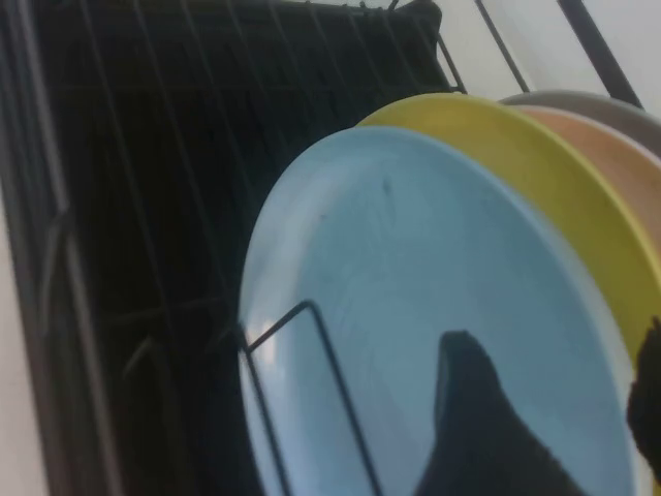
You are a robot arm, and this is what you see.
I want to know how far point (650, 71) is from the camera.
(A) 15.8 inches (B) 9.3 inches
A
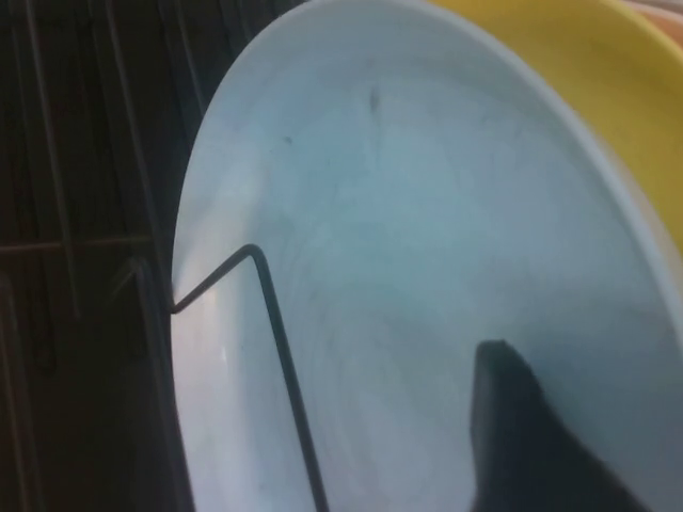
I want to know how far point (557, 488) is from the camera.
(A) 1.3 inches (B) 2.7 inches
B
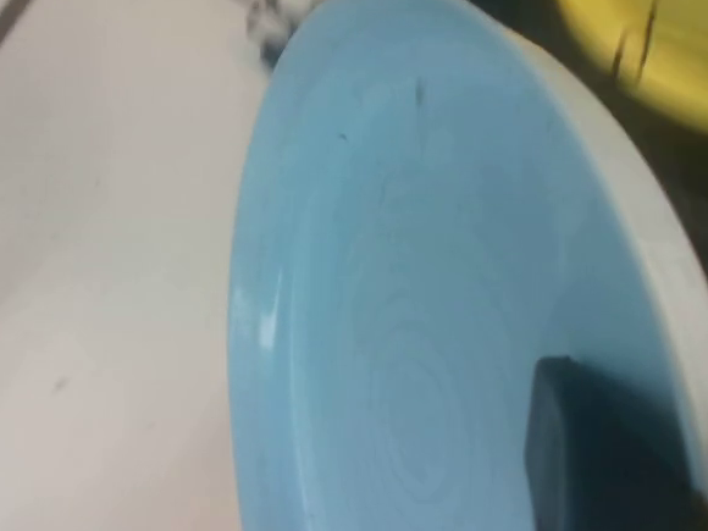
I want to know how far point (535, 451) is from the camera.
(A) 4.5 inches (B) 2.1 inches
A
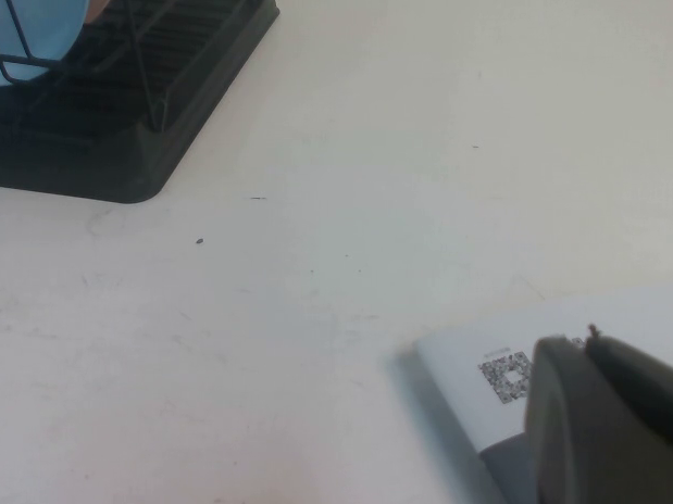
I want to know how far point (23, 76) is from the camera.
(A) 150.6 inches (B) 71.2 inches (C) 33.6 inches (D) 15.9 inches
D
